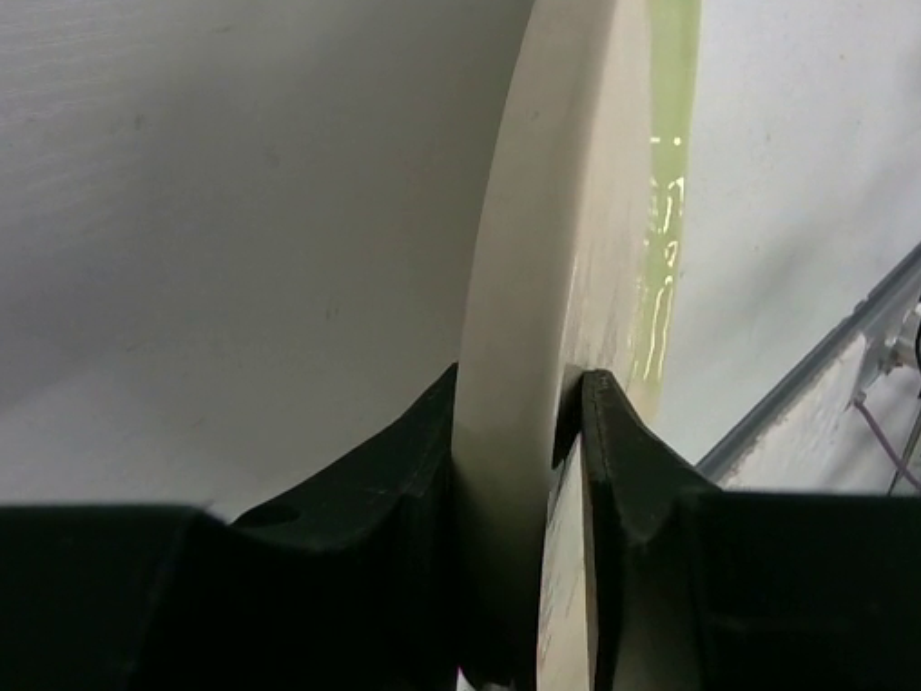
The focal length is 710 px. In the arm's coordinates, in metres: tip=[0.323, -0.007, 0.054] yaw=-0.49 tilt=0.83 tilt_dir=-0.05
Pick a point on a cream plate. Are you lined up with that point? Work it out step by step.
Cream plate: at (566, 282)
Going straight down, the gripper lands at: (363, 278)
Error right in the image ~ -0.019 m (as if seen from straight overhead; perspective puts the point's pixel right of the landing spot)
Error up in the image ~ 0.046 m
Image right, in the arm's axes = (cos(yaw), sin(yaw)) = (cos(-0.49), sin(-0.49)) = (0.882, -0.471)
Image up, in the arm's axes = (-sin(yaw), cos(yaw)) = (0.471, 0.882)
Move = error right * image right + error up * image up = -0.019 * (0.882, -0.471) + 0.046 * (0.471, 0.882) = (0.005, 0.050) m
New position = tip + move = (0.323, -0.007) + (0.005, 0.050) = (0.328, 0.043) m
Length of the move = sqrt(0.005**2 + 0.050**2) = 0.050 m
Lined up (within 0.02 m)? 0.050 >= 0.02, so no
